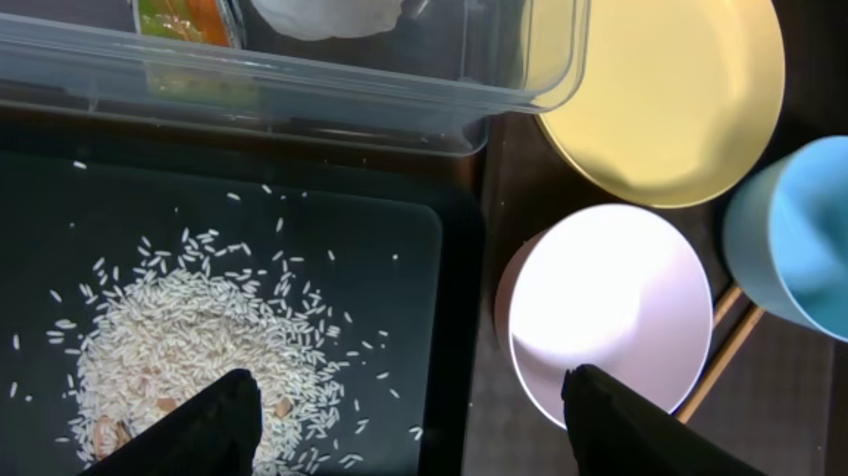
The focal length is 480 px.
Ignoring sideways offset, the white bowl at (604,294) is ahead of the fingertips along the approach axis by seventeen centimetres.
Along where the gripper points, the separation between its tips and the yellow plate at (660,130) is twenty-three centimetres.
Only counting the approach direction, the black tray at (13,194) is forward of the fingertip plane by thirteen centimetres.
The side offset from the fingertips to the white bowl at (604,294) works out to twelve centimetres right.
